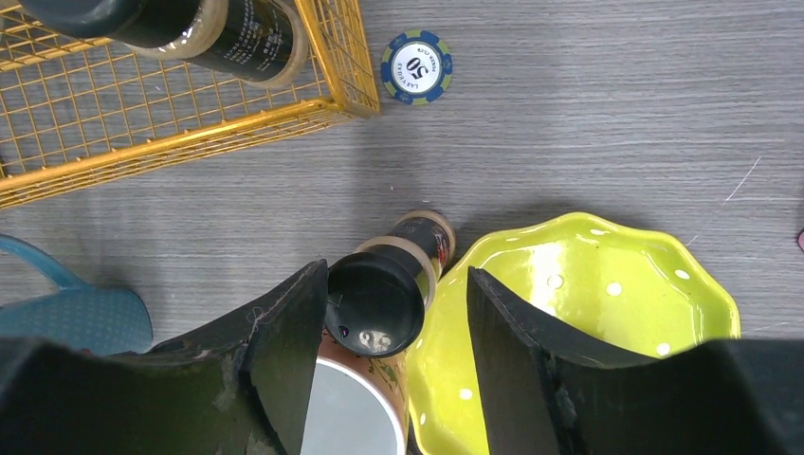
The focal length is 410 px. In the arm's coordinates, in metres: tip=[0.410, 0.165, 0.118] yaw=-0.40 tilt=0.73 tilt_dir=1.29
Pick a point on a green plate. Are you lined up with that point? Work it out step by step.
Green plate: at (588, 284)
Where the gripper would land if lowered vertically: (395, 275)
Gap right in the picture ≈ 0.101 m
Gap up in the picture ≈ -0.031 m
Picture right, in the arm's axes = (cos(yaw), sin(yaw)) = (cos(-0.40), sin(-0.40)) = (0.921, -0.389)
Picture up, in the arm's axes = (-sin(yaw), cos(yaw)) = (0.389, 0.921)
Move = gap right · picture right + gap up · picture up = 0.101 · (0.921, -0.389) + (-0.031) · (0.389, 0.921) = (0.081, -0.068) m
Target = tip + move = (0.410, 0.165) + (0.081, -0.068) = (0.491, 0.097) m
Length of the move = √(0.081² + (-0.068)²) = 0.106 m
Lined up (within 0.02 m)? 0.106 ≥ 0.02, so no
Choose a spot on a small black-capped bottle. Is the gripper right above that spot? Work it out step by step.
Small black-capped bottle: at (374, 304)
Where the gripper would land if lowered vertically: (395, 275)
Gap right in the picture ≈ -0.006 m
Gap up in the picture ≈ -0.010 m
Picture right, in the arm's axes = (cos(yaw), sin(yaw)) = (cos(-0.40), sin(-0.40)) = (0.921, -0.389)
Picture up, in the arm's axes = (-sin(yaw), cos(yaw)) = (0.389, 0.921)
Move = gap right · picture right + gap up · picture up = -0.006 · (0.921, -0.389) + (-0.010) · (0.389, 0.921) = (-0.009, -0.007) m
Target = tip + move = (0.410, 0.165) + (-0.009, -0.007) = (0.401, 0.158) m
Length of the move = √((-0.009)² + (-0.007)²) = 0.011 m
Lined up (within 0.02 m)? 0.011 < 0.02, so yes
